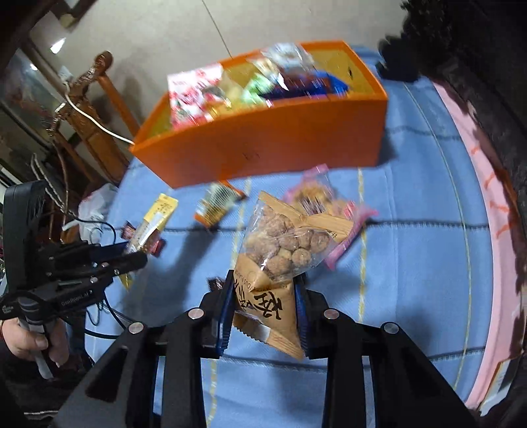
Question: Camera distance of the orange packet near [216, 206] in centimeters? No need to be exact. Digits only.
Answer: 27

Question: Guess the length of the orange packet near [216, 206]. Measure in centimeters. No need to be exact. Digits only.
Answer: 7

